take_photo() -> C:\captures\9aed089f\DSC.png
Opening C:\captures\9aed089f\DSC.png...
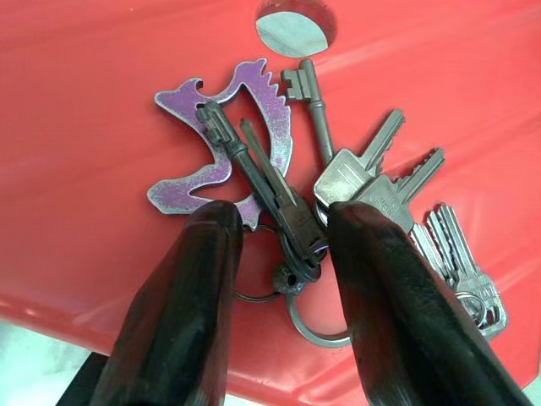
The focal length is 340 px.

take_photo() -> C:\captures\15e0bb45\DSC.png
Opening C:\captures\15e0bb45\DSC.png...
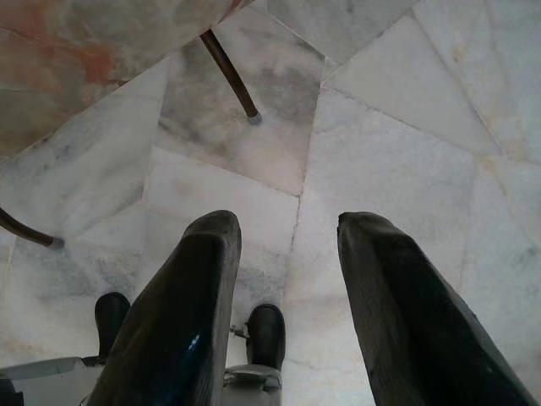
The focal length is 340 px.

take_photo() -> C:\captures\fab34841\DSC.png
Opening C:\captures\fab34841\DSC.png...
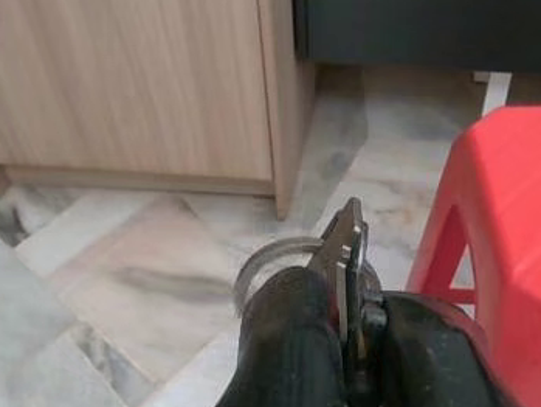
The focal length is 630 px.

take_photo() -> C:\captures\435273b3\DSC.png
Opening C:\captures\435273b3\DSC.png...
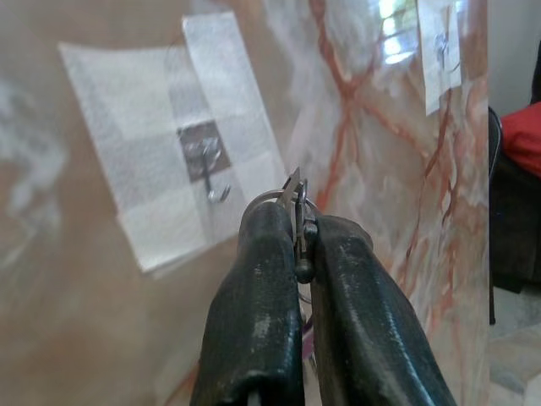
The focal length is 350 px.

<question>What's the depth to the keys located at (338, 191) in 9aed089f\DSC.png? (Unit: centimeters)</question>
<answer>11.5 centimetres from the camera.</answer>
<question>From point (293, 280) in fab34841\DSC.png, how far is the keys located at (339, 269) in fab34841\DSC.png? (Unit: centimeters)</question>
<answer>~1.0 centimetres</answer>
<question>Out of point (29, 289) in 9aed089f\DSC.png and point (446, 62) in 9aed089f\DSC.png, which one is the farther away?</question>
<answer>Looks like point (446, 62) in 9aed089f\DSC.png.</answer>
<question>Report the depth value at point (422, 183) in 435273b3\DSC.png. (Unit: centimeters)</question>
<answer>Depth: 32.6 centimetres.</answer>
